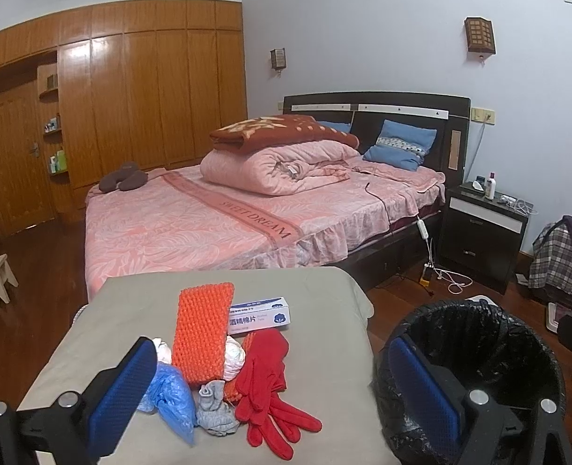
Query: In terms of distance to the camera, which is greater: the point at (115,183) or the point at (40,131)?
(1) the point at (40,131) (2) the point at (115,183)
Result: 1
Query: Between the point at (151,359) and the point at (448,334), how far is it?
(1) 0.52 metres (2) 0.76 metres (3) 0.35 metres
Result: 1
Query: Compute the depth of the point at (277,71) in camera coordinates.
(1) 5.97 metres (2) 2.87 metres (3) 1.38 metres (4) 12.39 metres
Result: 2
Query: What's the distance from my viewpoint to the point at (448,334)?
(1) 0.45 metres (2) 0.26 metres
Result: 1
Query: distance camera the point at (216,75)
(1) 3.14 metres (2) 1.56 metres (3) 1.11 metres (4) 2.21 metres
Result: 1
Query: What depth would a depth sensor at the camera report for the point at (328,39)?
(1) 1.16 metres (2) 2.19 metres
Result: 2
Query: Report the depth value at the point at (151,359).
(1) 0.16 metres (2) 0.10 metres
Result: 2
